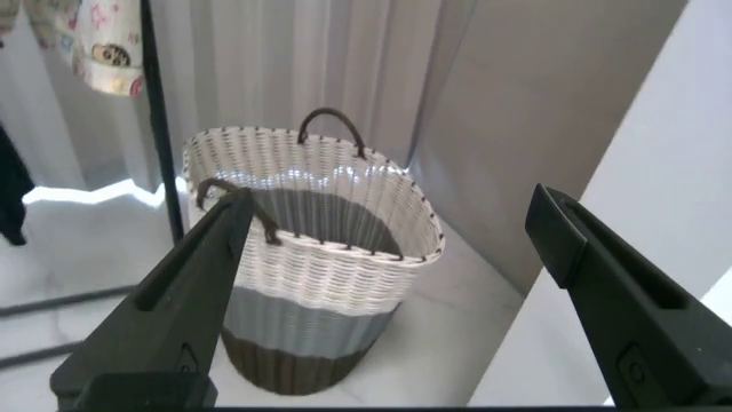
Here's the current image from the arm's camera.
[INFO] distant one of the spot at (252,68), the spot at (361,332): the spot at (252,68)
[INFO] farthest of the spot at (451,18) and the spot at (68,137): the spot at (451,18)
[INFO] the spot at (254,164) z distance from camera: 32.3 inches
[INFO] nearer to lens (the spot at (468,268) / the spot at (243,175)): the spot at (243,175)
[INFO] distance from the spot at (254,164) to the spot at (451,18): 38.9 inches
